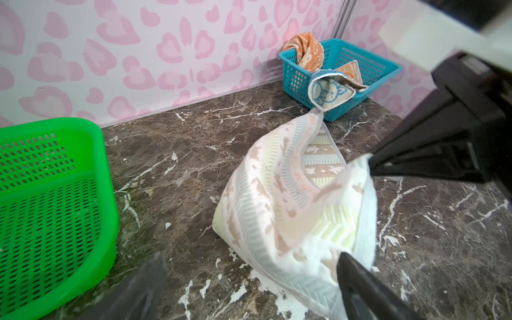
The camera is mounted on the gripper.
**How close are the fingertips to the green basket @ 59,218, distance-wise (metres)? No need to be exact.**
0.35 metres from the fingertips.

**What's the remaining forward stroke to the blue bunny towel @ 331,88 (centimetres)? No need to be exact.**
38 centimetres from the fingertips.

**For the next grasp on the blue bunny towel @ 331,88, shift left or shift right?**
Right, no doubt.

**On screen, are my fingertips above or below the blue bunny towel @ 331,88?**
In the image, the fingertips are below the blue bunny towel @ 331,88.

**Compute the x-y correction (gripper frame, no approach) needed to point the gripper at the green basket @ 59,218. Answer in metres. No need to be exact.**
Shift 0.29 metres left and 0.12 metres down.

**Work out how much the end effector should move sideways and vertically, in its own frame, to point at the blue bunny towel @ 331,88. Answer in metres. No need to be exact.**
Go 0.20 metres right and 0.04 metres up.

